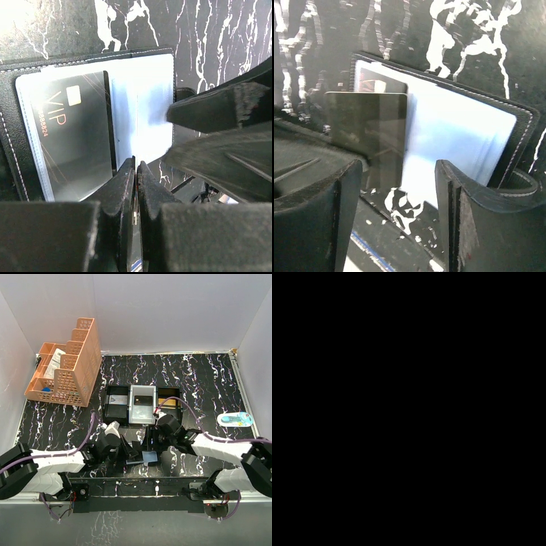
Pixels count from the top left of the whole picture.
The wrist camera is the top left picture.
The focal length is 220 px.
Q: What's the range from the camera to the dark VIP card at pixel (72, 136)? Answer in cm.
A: 14.0cm
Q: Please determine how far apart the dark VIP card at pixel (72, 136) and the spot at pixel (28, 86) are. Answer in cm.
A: 3.9cm
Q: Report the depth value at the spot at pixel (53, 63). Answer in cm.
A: 12.9cm
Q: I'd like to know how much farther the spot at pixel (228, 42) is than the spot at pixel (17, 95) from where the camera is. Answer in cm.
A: 17.4cm
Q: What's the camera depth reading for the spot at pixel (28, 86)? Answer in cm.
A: 11.4cm
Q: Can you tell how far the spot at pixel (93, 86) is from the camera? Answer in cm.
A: 14.1cm
